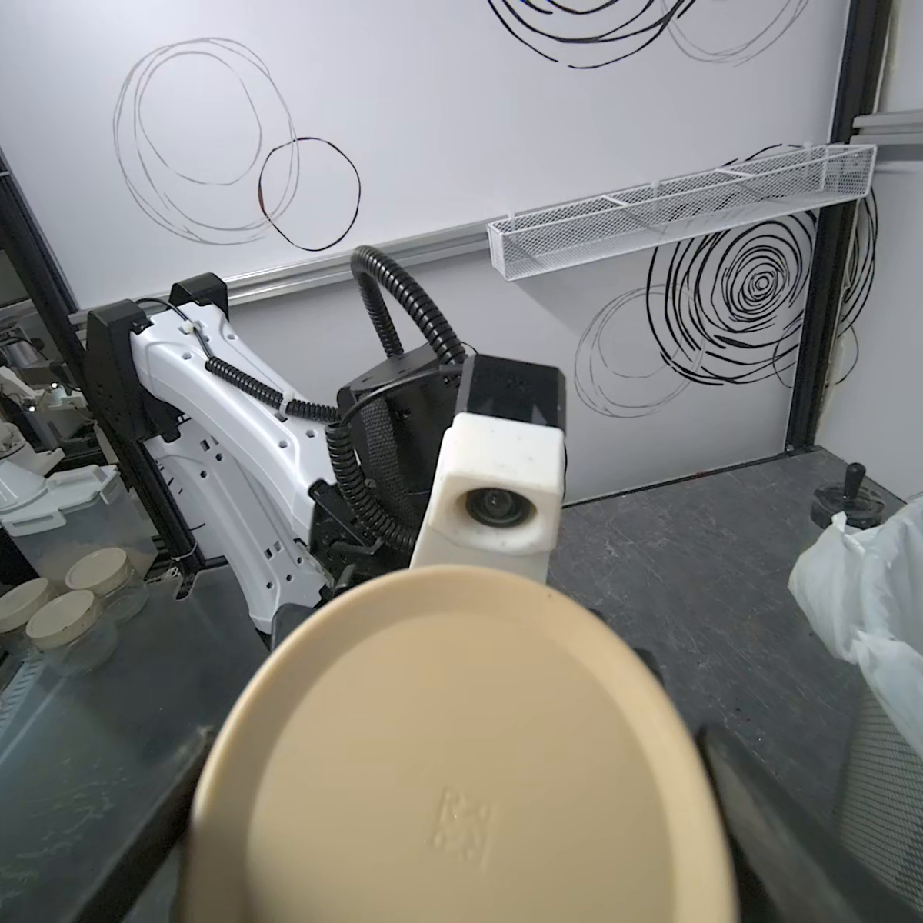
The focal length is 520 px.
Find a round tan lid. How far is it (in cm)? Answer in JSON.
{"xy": [456, 764], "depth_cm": 7.9}
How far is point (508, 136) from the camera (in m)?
0.63
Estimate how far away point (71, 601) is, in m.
0.69
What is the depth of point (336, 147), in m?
0.61
